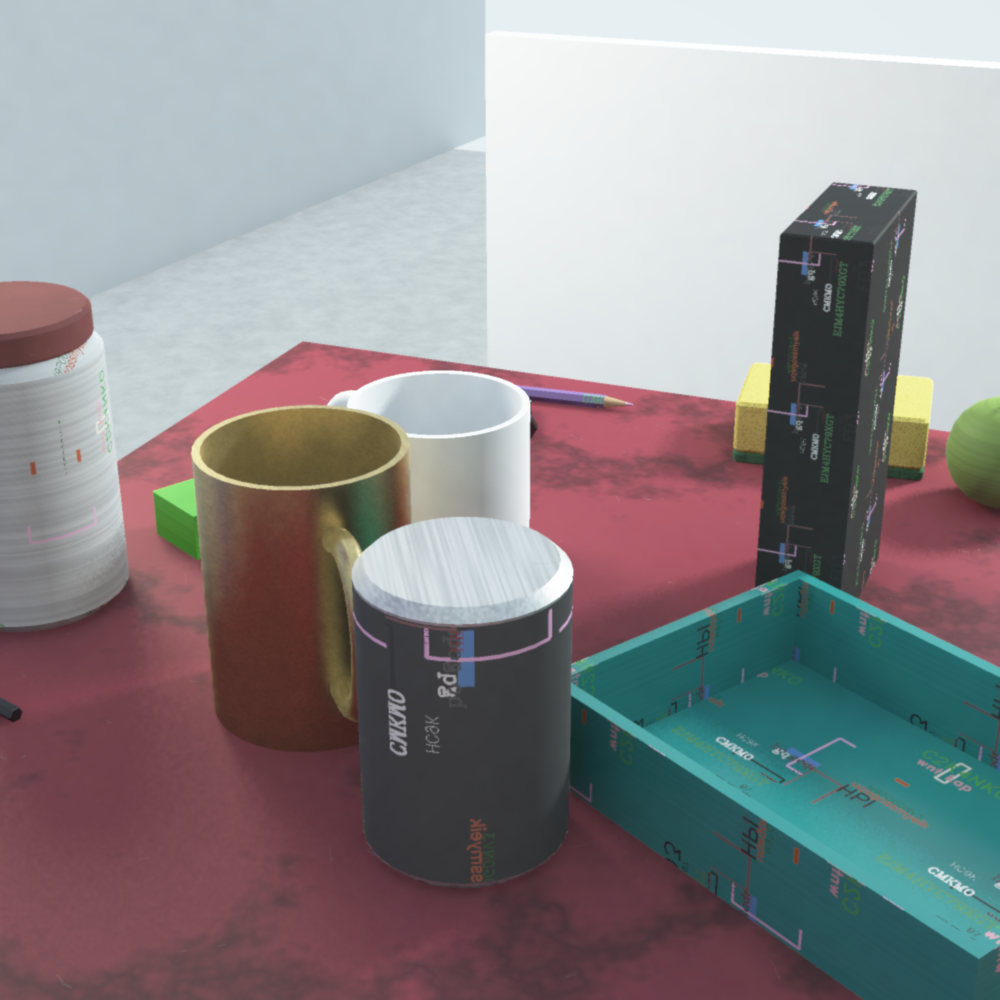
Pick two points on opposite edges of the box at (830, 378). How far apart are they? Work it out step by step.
Real span: about 17.1 cm
Edges: (810, 575), (851, 184)
Span in the image = sqrt((851 - 810)^2 + (575 - 184)^2) = 393 px
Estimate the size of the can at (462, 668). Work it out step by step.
Real span: about 12.7 cm
Edges: (462, 517), (462, 887)
Span in the image = 887 - 517 = 370 px
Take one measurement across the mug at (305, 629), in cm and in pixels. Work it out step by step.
Real span: about 13.9 cm
Edges: (299, 406), (309, 751)
Span in the image = sqrt((309 - 299)^2 + (751 - 406)^2) = 345 px
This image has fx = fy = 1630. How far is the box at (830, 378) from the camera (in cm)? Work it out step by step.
Distance from the camera = focal length * real span / span in the image = 1630 * 17.1 / 393 = 70.9 cm
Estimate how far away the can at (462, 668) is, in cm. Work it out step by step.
Distance from the camera = focal length * real span / span in the image = 1630 * 12.7 / 370 = 55.9 cm
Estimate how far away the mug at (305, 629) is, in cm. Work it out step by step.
Distance from the camera = focal length * real span / span in the image = 1630 * 13.9 / 345 = 65.7 cm
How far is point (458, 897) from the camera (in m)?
0.557
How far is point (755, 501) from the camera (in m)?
0.845
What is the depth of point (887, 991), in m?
0.501
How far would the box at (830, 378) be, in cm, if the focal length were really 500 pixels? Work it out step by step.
Distance from the camera = focal length * real span / span in the image = 500 * 17.1 / 393 = 21.8 cm
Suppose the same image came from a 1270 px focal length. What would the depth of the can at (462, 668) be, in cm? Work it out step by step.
Distance from the camera = focal length * real span / span in the image = 1270 * 12.7 / 370 = 43.6 cm
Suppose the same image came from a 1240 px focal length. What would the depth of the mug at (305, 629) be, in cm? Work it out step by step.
Distance from the camera = focal length * real span / span in the image = 1240 * 13.9 / 345 = 50.0 cm
